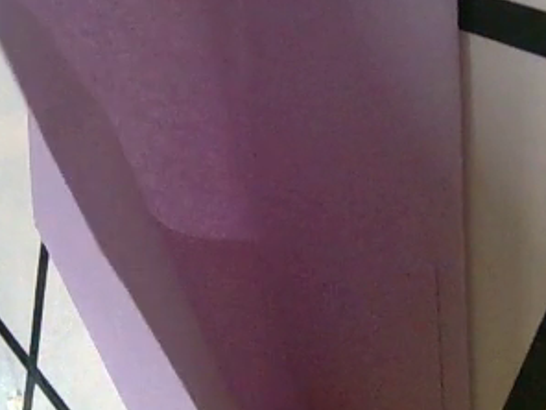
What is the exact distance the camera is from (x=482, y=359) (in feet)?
0.251

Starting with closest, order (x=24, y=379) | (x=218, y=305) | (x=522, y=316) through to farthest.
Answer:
1. (x=522, y=316)
2. (x=218, y=305)
3. (x=24, y=379)

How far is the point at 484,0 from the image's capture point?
0.072 metres

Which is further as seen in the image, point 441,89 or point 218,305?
point 218,305

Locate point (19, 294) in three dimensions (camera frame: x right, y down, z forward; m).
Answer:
(-0.057, 0.020, 0.162)

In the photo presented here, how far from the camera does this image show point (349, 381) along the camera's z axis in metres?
0.088

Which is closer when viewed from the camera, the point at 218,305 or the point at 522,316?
the point at 522,316

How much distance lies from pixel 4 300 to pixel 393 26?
0.126m

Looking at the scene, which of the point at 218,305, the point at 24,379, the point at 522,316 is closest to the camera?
the point at 522,316

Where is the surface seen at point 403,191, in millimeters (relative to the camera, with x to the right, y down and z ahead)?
(14, -1, 79)

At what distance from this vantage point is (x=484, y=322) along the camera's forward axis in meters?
0.076

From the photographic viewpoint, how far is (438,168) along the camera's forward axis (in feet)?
0.251

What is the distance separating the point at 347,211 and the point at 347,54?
1.8 cm

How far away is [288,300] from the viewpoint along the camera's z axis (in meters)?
0.092

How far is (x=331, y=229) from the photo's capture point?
0.086m

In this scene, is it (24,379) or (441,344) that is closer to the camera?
(441,344)

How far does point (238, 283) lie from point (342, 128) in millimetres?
26

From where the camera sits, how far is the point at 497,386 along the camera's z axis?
0.248 ft

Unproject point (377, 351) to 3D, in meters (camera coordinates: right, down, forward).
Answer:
(0.012, 0.017, 0.084)

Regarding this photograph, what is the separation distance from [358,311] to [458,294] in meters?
0.013

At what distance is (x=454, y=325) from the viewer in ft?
0.257
